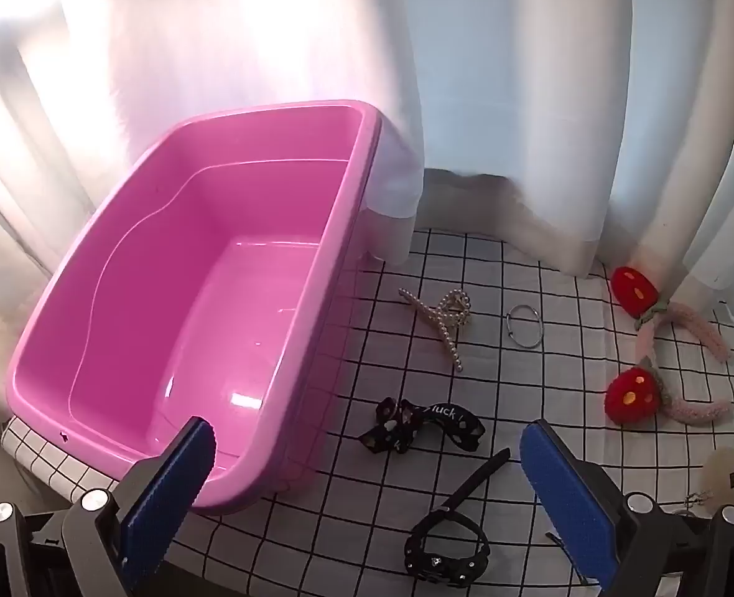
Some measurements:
The picture puts pixel column 590, row 129 at a depth of 25.9 cm.
Seen from the camera, pixel column 295, row 155 lies at a depth of 38.7 cm.
Looking through the camera, pixel column 230, row 73 is about 35.2 cm away.
